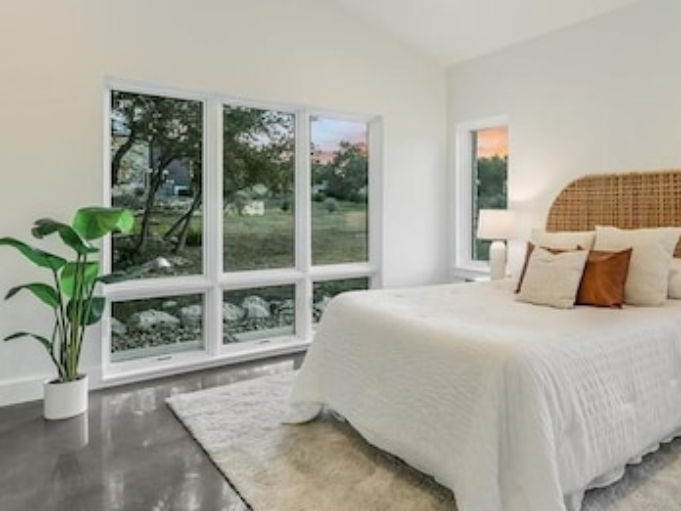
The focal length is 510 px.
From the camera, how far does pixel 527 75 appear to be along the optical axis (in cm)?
420

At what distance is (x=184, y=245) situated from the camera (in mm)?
4391

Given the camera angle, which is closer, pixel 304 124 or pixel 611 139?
pixel 611 139

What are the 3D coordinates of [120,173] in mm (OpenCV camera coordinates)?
(-1549, -634, 4180)

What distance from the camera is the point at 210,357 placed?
4354 millimetres

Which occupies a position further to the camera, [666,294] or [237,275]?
[237,275]

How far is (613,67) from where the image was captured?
3.43 metres

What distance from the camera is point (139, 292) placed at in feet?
13.8

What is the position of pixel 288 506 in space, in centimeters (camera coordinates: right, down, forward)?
(-17, 101, 225)

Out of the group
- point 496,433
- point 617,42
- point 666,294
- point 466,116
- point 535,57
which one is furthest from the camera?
point 466,116

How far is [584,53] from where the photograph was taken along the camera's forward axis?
3.65m

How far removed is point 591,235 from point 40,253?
3.32m

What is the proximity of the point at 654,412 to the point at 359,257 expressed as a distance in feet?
10.8

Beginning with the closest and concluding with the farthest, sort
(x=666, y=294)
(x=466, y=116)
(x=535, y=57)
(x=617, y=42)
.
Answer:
(x=666, y=294)
(x=617, y=42)
(x=535, y=57)
(x=466, y=116)

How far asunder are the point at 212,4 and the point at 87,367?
9.11 ft

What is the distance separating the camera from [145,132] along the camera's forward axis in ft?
13.8

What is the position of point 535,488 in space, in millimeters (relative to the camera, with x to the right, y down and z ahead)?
(672, 790, 1685)

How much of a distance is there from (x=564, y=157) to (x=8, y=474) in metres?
3.94

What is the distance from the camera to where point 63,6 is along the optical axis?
3.72 metres

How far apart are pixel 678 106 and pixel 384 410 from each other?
2.78 metres

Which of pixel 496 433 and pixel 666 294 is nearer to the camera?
pixel 496 433

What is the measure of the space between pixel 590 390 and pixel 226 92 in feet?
11.5

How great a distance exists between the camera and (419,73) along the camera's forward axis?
5.02 meters
